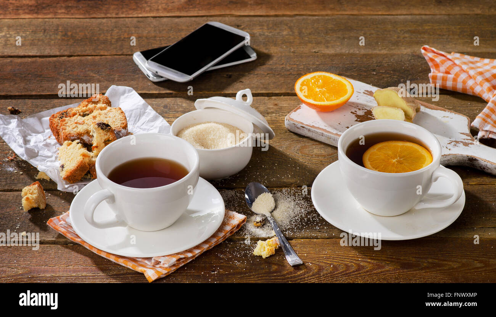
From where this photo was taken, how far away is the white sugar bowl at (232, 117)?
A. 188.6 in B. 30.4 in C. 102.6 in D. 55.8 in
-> B
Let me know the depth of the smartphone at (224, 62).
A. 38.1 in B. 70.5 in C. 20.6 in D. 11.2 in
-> A
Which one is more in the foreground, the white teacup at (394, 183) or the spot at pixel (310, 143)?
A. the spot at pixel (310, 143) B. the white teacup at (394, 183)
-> B
